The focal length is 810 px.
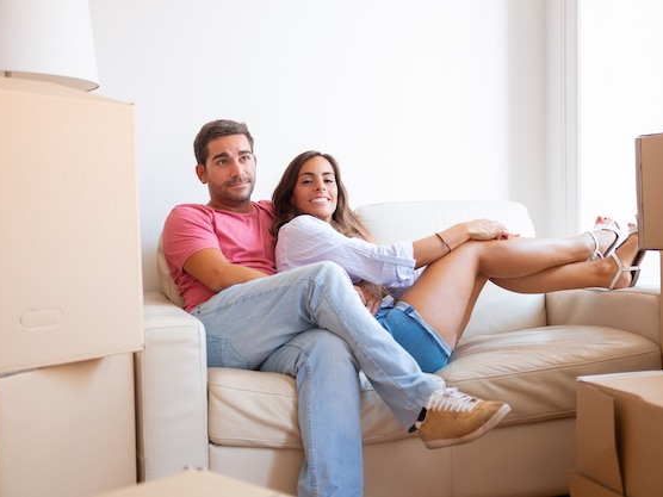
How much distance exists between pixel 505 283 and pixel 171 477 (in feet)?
5.21

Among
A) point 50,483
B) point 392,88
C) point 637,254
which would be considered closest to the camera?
point 50,483

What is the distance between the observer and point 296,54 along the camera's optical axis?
2.68 m

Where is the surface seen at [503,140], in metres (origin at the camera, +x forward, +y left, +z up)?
(3.15, -0.67, 0.42)

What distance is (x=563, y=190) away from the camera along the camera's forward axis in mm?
3203

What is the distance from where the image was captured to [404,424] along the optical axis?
173cm

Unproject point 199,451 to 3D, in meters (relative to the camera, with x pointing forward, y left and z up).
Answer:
(1.64, 0.27, -0.41)

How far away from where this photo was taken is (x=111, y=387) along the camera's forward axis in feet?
4.97

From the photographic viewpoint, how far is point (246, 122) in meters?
2.58

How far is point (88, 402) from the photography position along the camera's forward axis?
1475 mm

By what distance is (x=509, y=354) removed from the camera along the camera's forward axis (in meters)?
2.00

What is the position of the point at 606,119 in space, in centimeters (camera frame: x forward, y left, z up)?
(322, -109, 51)

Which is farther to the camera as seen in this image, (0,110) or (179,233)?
(179,233)

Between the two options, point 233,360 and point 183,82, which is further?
point 183,82

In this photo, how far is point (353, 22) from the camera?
279 cm

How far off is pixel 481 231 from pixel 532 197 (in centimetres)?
112

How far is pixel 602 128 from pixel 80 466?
248 centimetres

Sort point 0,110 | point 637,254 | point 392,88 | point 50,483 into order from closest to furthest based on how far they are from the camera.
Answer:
point 0,110 < point 50,483 < point 637,254 < point 392,88

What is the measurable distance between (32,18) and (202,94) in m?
0.70

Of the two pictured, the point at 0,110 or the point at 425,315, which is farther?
the point at 425,315

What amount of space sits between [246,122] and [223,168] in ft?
1.27

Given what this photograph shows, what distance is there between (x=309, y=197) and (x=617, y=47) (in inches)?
64.7

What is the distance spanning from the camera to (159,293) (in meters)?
2.33
